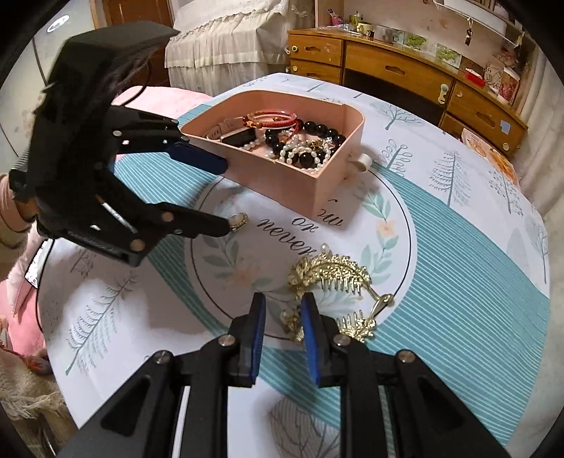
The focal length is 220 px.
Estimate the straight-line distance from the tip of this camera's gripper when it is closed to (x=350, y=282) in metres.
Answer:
0.052

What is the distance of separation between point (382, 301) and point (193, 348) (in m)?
0.140

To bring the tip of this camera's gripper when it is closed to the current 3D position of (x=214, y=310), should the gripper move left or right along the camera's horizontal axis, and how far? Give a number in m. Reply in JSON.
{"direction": "left", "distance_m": 0.051}

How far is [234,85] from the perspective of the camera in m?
1.157

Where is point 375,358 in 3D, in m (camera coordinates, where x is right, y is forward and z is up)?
(0.037, 0.070, -0.046)

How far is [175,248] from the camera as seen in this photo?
6.86 inches

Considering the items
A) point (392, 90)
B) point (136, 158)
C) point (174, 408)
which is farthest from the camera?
point (392, 90)

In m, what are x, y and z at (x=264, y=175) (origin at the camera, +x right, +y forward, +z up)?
(-0.015, 0.170, 0.055)

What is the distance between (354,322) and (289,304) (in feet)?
0.153

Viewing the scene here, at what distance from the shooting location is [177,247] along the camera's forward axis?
174 millimetres

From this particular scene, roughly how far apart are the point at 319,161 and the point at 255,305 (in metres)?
0.152

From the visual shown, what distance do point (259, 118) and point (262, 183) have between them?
0.119 m

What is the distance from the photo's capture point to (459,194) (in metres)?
0.187

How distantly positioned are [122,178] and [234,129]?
0.182 meters

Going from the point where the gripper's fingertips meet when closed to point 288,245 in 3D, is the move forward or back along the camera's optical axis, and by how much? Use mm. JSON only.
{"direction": "forward", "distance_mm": 39}

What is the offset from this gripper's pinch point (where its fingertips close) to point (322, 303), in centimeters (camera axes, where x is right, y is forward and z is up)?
(2.6, 1.5, -0.6)

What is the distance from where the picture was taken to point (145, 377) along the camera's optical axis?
5.1 cm

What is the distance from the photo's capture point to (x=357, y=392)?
0.052 meters

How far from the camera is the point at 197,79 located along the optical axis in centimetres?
127.5

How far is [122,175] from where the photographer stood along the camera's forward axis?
0.800 ft

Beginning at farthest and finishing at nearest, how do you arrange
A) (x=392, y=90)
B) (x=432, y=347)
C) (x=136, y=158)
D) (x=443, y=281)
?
(x=392, y=90) > (x=136, y=158) > (x=443, y=281) > (x=432, y=347)

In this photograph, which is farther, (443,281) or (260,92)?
(260,92)

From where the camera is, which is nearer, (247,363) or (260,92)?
(247,363)

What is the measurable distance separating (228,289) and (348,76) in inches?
42.55

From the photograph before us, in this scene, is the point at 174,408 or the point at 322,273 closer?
the point at 174,408

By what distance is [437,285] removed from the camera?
0.141 metres

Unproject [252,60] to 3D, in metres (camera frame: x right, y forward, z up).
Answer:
(-0.173, 0.893, 1.036)
